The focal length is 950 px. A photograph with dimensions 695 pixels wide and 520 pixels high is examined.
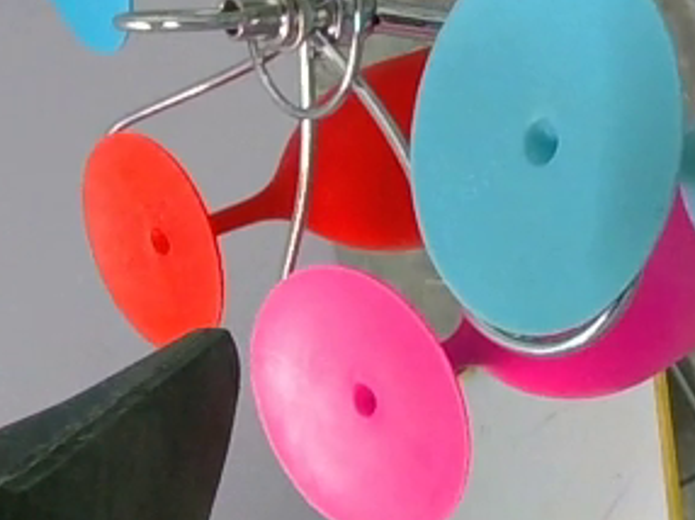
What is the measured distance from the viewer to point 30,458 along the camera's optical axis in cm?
10.3

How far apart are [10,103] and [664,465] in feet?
1.640

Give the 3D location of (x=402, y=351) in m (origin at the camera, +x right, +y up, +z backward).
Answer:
(0.014, -0.022, -0.236)

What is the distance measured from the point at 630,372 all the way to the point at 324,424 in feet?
0.358

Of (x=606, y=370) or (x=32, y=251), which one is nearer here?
(x=606, y=370)

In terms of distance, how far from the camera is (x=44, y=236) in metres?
0.713

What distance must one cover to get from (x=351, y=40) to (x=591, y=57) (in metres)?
0.098

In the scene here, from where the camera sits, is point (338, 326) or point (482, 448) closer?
point (338, 326)

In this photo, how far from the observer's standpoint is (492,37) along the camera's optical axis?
18.7 centimetres

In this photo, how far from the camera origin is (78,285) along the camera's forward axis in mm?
728

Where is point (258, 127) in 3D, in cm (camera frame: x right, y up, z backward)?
(-7.1, 11.0, -80.8)

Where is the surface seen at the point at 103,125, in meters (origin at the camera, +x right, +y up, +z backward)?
(-0.176, 0.100, -0.734)

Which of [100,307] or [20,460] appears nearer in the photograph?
[20,460]

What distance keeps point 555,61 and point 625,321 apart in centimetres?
14.2

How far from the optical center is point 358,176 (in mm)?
356

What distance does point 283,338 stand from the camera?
262 millimetres

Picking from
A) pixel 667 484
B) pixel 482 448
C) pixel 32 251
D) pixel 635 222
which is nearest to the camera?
pixel 635 222

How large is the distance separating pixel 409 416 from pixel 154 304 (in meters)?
0.123

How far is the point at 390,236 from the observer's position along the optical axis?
36.9cm

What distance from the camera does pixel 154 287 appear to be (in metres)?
0.330

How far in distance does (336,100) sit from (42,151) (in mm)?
508

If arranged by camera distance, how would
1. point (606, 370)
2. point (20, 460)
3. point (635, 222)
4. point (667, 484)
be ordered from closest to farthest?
point (20, 460) → point (635, 222) → point (606, 370) → point (667, 484)

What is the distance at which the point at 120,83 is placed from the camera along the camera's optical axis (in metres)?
0.740
